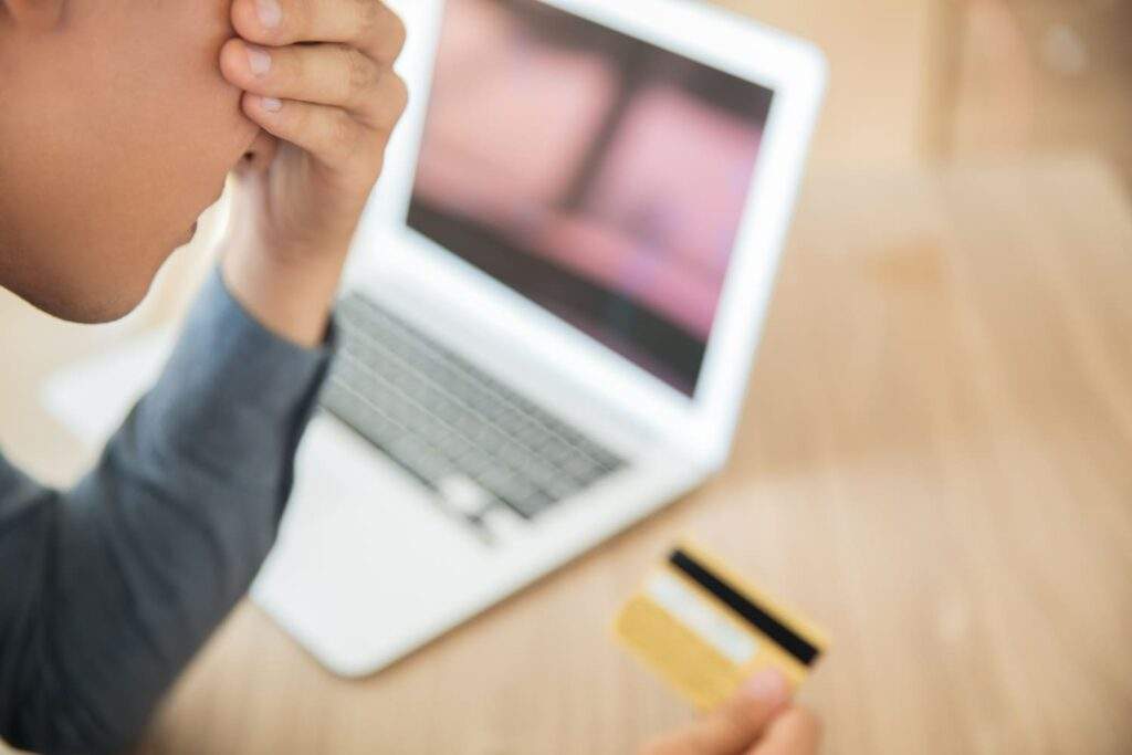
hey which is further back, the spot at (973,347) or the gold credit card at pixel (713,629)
The spot at (973,347).
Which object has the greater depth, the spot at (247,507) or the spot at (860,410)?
The spot at (860,410).
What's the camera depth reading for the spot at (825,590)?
800 mm.
